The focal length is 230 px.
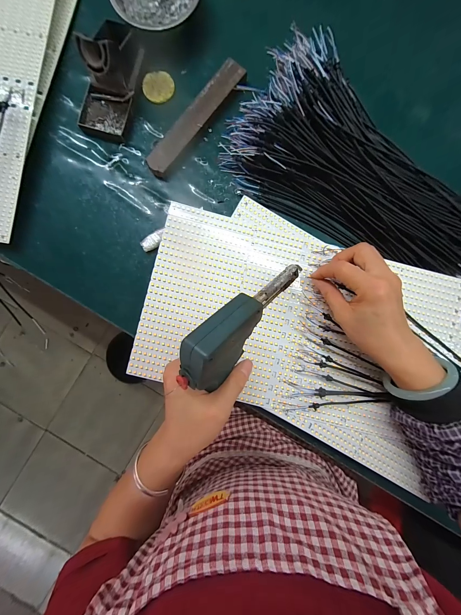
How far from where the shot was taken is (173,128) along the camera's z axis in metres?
0.338

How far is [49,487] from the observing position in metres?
1.122

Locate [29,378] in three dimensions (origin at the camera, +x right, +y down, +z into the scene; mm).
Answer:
(-964, 340, 1098)

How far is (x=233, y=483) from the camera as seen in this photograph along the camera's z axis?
0.249 metres

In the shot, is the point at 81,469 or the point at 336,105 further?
the point at 81,469

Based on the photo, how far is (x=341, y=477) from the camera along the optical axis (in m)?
0.397

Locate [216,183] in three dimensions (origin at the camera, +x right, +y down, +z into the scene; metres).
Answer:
(-0.021, -0.189, 0.352)

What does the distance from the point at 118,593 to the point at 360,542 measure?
0.202m

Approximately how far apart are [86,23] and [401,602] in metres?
0.748

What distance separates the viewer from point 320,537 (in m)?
0.189

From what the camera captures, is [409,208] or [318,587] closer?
[318,587]

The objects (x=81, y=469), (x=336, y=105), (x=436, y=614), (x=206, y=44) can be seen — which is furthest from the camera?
(x=81, y=469)

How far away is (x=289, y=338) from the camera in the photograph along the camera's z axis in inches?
12.11

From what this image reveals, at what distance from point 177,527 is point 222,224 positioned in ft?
1.079

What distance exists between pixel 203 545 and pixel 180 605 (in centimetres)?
3.3

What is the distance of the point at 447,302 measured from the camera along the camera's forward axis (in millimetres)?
315

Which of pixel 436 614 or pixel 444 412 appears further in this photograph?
pixel 444 412

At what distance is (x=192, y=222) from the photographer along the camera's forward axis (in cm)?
30.5

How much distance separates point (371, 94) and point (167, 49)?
33.3 cm

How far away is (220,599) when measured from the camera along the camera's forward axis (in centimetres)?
15.7

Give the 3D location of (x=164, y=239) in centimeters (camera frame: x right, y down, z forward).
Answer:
(-8.7, -8.9, 30.3)

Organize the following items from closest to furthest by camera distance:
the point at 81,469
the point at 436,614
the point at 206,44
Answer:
the point at 436,614
the point at 206,44
the point at 81,469

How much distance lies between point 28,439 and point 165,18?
1579mm
